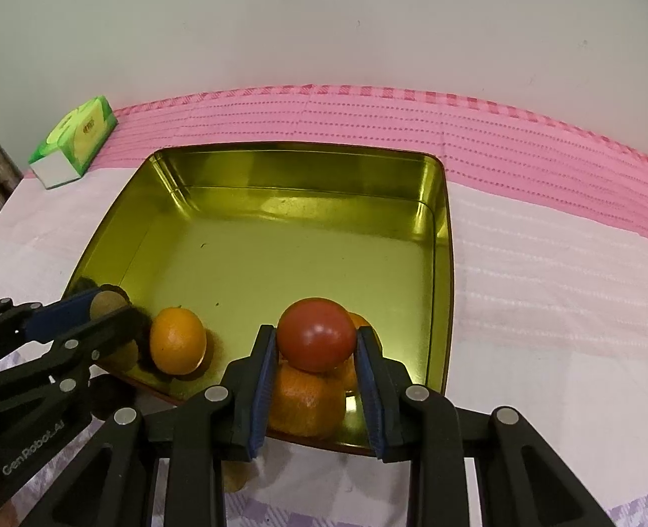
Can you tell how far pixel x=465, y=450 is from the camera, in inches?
2.5 in
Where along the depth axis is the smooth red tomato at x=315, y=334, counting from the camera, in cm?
10.4 cm
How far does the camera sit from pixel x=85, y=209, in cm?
27.3 cm
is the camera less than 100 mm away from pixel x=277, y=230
nope
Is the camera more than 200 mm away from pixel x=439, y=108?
yep
